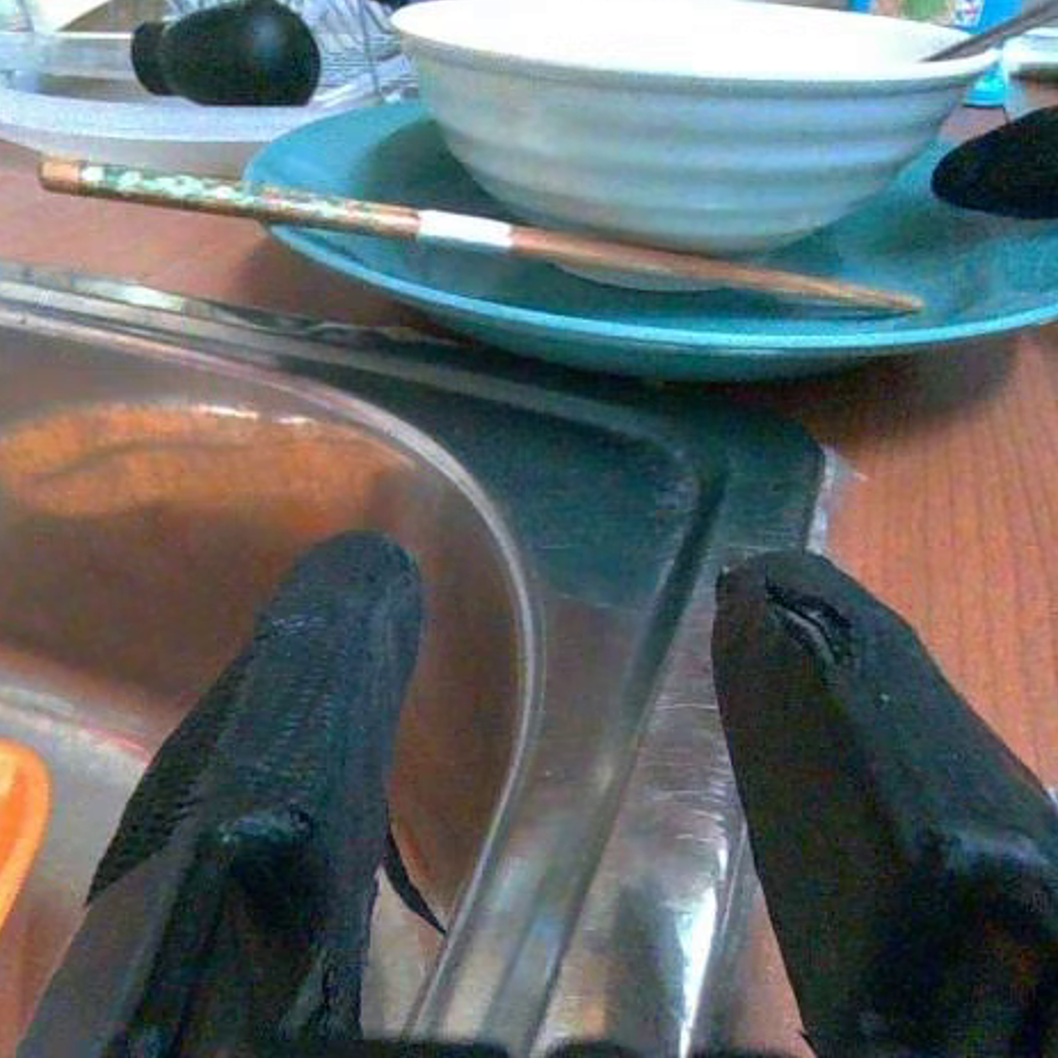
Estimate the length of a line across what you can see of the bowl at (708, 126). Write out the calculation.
Real span: about 12.5 cm
Edges: (434, 117), (939, 134)
Apparent span = sqrt((939 - 434)^2 + (134 - 117)^2) = 505 px
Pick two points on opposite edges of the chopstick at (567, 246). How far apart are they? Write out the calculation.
Real span: about 22.5 cm
Edges: (39, 171), (917, 297)
Apparent span = sqrt((917 - 39)^2 + (297 - 171)^2) = 887 px
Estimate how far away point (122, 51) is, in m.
0.407
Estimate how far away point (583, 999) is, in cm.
10.5
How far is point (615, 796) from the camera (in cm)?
12.8
